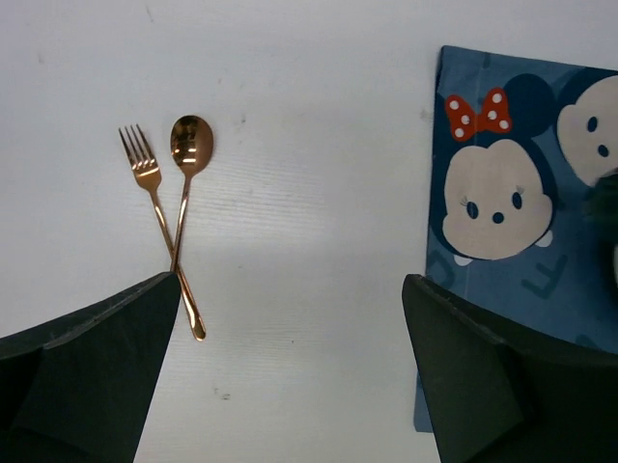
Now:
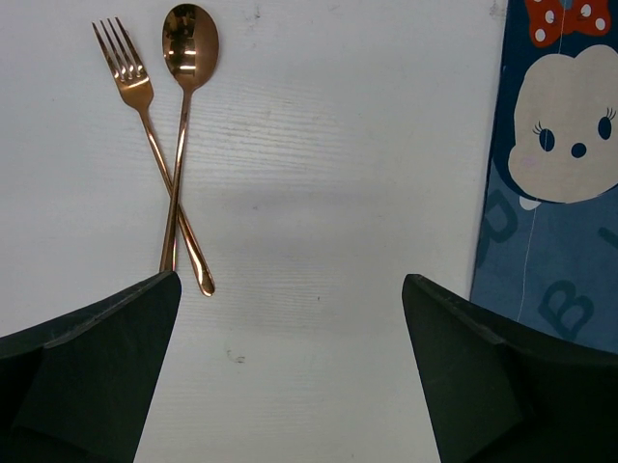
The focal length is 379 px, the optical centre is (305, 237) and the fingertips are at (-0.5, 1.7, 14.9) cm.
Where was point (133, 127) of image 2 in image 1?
[144, 204]
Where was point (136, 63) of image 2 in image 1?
[150, 157]
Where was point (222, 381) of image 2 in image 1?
[209, 416]
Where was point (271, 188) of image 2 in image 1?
[253, 251]
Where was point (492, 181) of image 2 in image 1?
[432, 243]
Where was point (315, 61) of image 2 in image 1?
[287, 153]
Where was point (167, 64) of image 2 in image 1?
[173, 157]
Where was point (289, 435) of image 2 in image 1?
out of view
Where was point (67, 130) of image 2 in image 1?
[91, 207]
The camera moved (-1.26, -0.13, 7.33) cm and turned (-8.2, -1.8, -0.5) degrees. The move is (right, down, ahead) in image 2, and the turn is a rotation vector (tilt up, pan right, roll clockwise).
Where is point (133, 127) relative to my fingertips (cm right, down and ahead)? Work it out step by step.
In image 1: (144, 204)
Lens distortion: small
Without the rotation = (144, 204) rotated by (8.2, 1.8, 0.5) degrees = (155, 148)
Parallax in x = 155 - 133 = 22 px
Pixels from centre = 155 - 305 = -150 px
Depth = (focal length × move right - pixels from centre × move ahead) / parallax = (379 × (-1.26) - (-150) × 7.33) / 22 = (-477.54 - (-1099.5)) / 22 = 621.96 / 22 = 28.3 cm
Right of the camera ≈ -13.0 cm
Down from the camera ≈ -8.3 cm
From the fingertips = (right, down, depth) - fingertips = (-13.0, -8.3, 28.3) - (-0.5, 1.7, 14.9) = (-12.5, -10.0, 13.4) cm
If I closed now, would that point be between the fingertips? no
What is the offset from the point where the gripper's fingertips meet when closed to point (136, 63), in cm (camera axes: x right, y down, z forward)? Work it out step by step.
In image 1: (150, 157)
Lens distortion: small
Without the rotation = (150, 157) rotated by (8.2, 1.8, 0.5) degrees = (159, 98)
Parallax in y = 98 - 63 = 35 px
Pixels from centre = 98 - 237 = -139 px
Depth = (focal length × move down - pixels from centre × move ahead) / parallax = (379 × (-0.13) - (-139) × 7.33) / 35 = (-49.27 - (-1018.87)) / 35 = 969.6 / 35 = 27.7 cm
Right of the camera ≈ -12.5 cm
Down from the camera ≈ -12.9 cm
From the fingertips = (right, down, depth) - fingertips = (-12.5, -12.9, 27.7) - (-0.5, 1.7, 14.9) = (-12.0, -14.6, 12.8) cm
If I closed now, would that point be between the fingertips? no
